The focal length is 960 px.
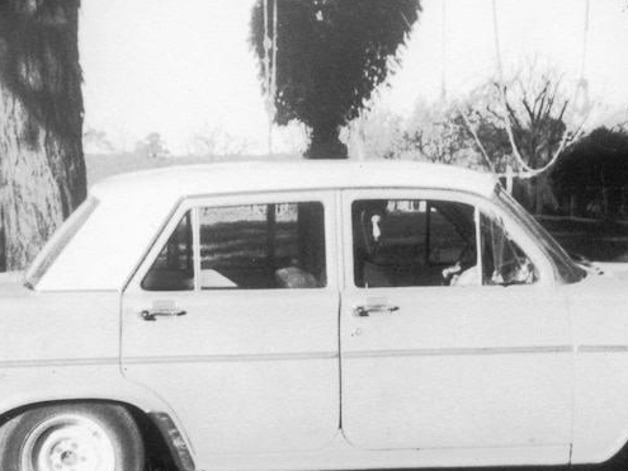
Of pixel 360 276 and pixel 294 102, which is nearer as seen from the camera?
pixel 360 276

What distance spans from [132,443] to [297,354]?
84 centimetres

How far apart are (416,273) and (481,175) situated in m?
0.61

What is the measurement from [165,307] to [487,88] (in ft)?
87.6

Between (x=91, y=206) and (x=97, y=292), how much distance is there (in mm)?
441

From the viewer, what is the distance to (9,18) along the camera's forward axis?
7.83m

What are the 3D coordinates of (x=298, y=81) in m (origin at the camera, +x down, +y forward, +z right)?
(-3.40, 21.35, -0.33)

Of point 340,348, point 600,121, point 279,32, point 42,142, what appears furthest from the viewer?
point 600,121

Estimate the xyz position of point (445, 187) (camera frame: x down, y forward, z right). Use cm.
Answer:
(-22, 437, 60)

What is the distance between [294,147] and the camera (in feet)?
77.4

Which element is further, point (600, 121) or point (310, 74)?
point (600, 121)

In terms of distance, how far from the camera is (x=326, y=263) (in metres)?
4.31

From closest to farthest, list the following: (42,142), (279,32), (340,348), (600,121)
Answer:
(340,348) < (42,142) < (279,32) < (600,121)

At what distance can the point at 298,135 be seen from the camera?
914 inches

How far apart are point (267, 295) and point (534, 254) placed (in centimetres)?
123

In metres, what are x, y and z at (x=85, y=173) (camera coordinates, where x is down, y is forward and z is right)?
(-0.52, 8.13, -1.92)

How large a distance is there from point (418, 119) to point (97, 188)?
37155 mm

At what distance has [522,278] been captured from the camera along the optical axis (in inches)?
171

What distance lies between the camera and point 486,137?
29583mm

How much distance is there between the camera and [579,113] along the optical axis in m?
28.4

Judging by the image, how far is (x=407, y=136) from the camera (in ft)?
114

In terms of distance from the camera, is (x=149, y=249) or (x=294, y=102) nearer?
(x=149, y=249)

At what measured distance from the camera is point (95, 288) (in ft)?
13.9
